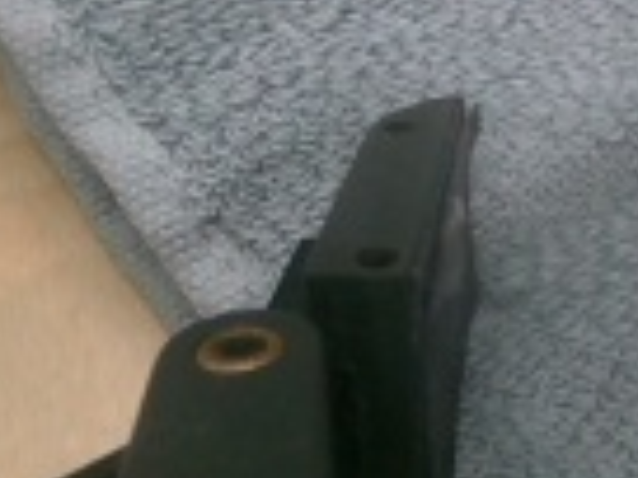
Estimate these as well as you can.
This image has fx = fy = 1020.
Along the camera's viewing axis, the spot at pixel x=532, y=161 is 4.3in out.
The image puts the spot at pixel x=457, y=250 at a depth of 3.5in.
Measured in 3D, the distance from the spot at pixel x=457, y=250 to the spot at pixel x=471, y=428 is 0.7in.
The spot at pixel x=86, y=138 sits 4.0in from the camera.
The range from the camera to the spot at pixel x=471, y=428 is 3.7in.
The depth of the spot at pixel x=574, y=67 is 4.6in.
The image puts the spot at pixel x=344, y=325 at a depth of 2.9in.
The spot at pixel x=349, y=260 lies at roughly 3.0in from the camera.
